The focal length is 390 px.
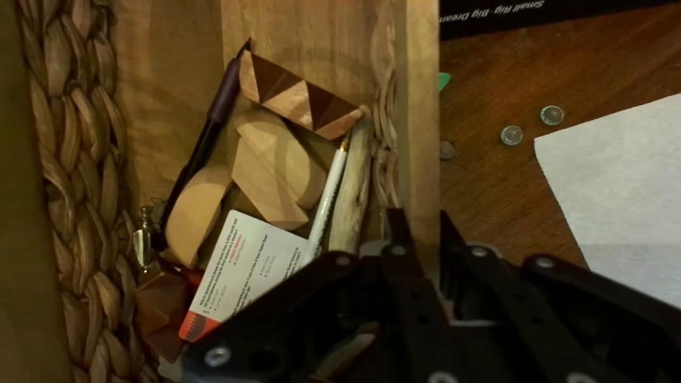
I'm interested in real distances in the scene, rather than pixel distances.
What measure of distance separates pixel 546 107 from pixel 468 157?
0.300ft

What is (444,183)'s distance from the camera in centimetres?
36.1

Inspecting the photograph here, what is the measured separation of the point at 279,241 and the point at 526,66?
0.324m

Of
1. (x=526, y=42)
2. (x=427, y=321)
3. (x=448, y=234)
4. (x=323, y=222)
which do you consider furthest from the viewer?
(x=526, y=42)

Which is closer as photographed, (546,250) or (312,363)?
(312,363)

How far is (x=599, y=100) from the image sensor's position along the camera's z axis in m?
0.374

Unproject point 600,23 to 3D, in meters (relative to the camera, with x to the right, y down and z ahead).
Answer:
(0.263, -0.174, 0.401)

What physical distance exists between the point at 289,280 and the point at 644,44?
17.85 inches

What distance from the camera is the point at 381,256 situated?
4.94 inches

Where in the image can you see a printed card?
[255, 260]

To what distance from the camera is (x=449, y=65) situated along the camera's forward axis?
1.318 ft

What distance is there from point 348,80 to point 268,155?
0.059 metres

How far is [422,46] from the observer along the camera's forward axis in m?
0.144

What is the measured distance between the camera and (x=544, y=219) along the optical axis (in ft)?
1.118

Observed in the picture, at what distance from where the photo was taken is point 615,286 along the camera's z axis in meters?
0.109

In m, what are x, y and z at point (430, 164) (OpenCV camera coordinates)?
(0.033, -0.011, 0.148)

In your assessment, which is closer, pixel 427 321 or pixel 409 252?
pixel 427 321

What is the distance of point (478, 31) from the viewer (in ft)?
1.327
